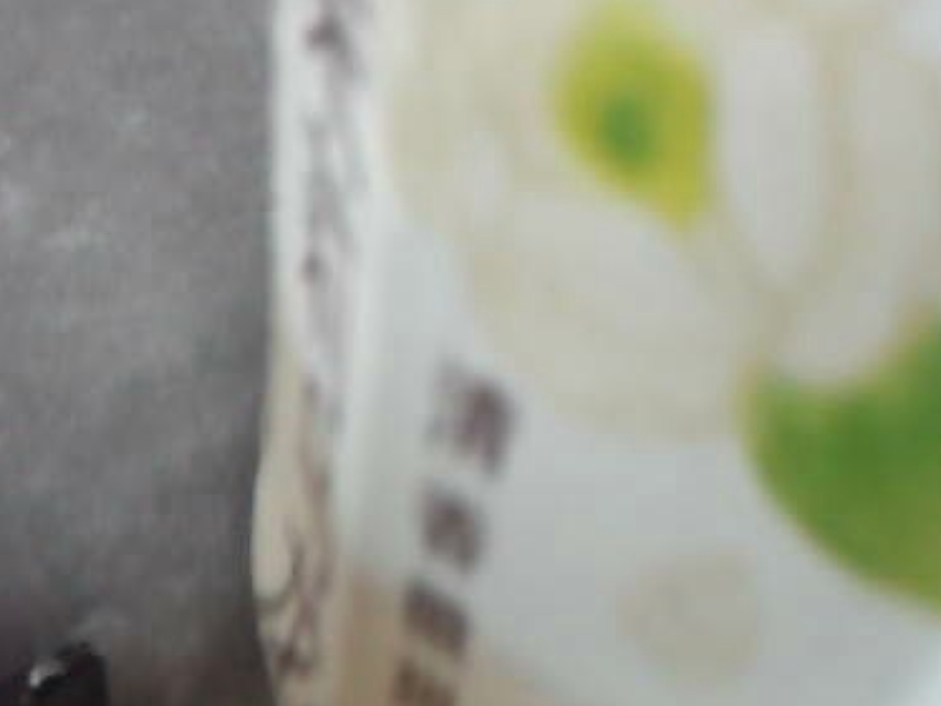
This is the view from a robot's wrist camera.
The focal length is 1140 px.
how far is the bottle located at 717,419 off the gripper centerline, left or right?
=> right 0.7 in
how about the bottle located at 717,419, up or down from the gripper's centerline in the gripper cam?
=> up
